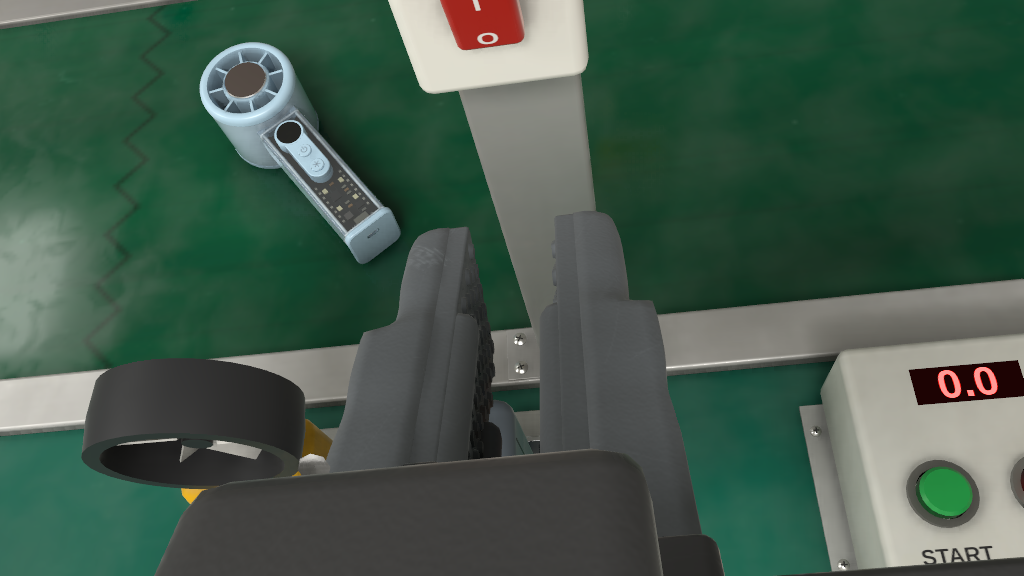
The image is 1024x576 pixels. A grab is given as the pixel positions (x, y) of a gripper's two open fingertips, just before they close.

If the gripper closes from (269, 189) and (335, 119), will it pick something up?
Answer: Yes

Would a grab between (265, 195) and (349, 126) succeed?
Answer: Yes

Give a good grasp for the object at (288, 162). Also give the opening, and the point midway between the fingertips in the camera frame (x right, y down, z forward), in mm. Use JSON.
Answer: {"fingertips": [[273, 184], [336, 130]], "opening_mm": 55, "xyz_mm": [-135, -85, 559]}

